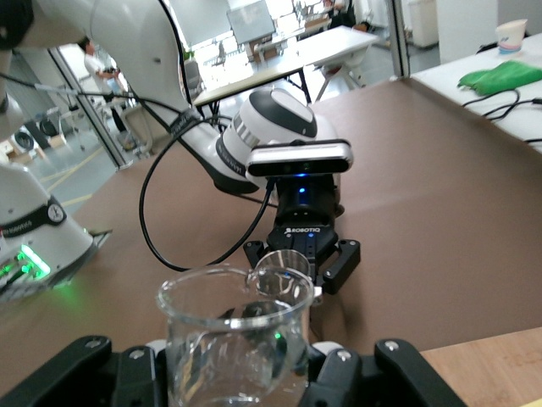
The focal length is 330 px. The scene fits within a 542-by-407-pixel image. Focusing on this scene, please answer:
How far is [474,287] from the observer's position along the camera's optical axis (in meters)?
0.377

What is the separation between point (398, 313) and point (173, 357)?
1.082ft

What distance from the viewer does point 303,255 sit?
0.987 feet

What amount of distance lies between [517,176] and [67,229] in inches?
35.27

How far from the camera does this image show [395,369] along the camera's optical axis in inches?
3.78

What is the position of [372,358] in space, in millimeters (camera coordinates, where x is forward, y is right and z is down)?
(110, 33, 52)

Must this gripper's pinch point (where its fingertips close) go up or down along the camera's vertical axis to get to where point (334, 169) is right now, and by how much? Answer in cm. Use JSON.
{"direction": "up", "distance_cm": 9.3}

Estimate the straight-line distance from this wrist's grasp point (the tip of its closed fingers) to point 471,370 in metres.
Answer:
0.241

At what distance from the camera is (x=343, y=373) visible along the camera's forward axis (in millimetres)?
102

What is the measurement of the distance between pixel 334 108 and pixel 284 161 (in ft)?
2.859

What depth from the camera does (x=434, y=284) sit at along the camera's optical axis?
0.398 metres

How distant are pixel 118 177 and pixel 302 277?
49.03 inches

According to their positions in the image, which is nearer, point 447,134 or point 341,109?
point 447,134

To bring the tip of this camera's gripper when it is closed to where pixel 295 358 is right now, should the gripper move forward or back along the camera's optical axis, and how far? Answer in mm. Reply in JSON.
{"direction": "back", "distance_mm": 44}

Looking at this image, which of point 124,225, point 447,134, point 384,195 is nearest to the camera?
point 384,195

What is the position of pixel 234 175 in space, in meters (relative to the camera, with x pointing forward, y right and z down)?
(0.453, -0.054, -0.041)

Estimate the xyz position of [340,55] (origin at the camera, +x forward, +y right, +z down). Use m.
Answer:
(2.173, 0.451, -0.995)

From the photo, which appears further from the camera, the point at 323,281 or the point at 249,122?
the point at 249,122

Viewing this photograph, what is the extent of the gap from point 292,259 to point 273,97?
0.211 meters

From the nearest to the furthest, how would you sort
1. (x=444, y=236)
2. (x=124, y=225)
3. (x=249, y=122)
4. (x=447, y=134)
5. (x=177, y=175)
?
(x=249, y=122), (x=444, y=236), (x=447, y=134), (x=124, y=225), (x=177, y=175)

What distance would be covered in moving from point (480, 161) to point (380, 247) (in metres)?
0.273

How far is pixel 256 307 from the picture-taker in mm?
165

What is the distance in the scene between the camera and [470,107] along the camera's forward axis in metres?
0.782

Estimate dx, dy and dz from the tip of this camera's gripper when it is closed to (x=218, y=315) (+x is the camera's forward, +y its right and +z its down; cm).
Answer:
(-0.2, -1.6, -0.5)

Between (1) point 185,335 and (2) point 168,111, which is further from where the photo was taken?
(2) point 168,111

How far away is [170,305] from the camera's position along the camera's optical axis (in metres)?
0.137

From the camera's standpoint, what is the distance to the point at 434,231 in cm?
47.4
